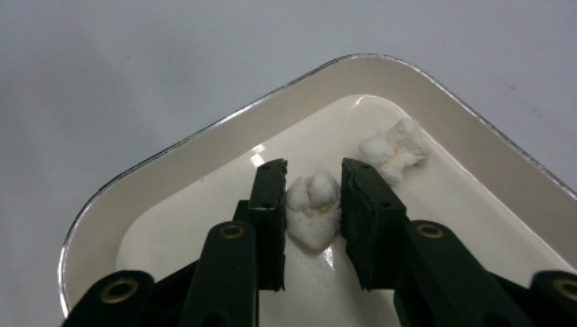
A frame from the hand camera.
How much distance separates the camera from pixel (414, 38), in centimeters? approximately 15.8 centimeters
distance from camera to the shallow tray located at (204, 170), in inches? approximately 4.7 inches
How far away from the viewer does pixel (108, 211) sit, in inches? approximately 4.1 inches
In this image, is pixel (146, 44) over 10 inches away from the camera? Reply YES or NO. NO
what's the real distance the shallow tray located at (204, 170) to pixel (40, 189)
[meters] approximately 0.071 meters
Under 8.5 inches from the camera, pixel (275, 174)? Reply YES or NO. YES
